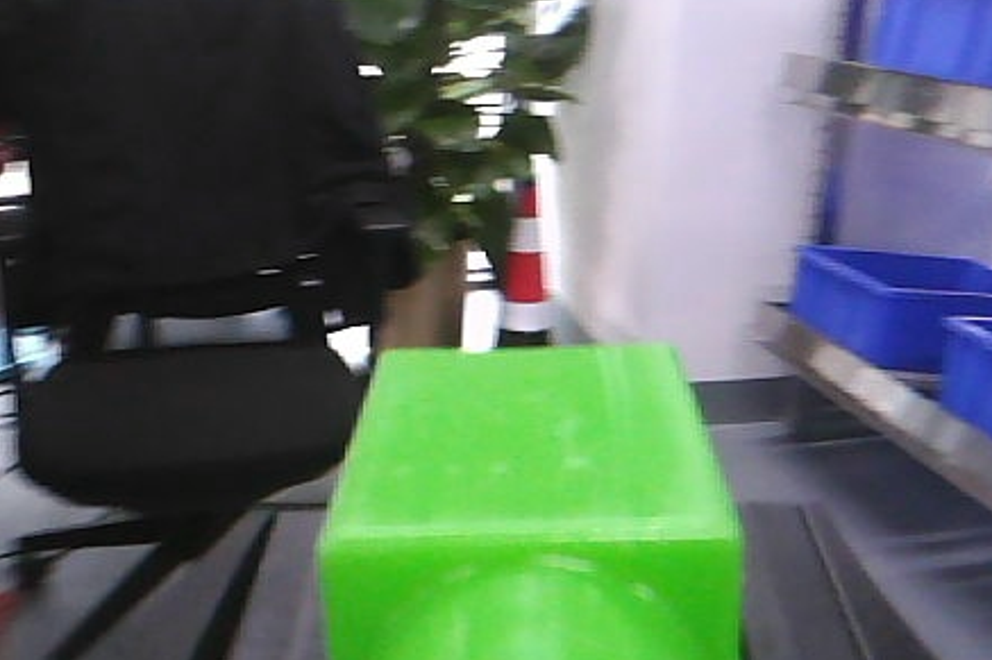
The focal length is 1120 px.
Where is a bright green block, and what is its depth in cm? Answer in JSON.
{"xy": [525, 447], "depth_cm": 9.1}
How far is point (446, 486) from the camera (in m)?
0.086
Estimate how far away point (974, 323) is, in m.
1.892
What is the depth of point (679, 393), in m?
0.100
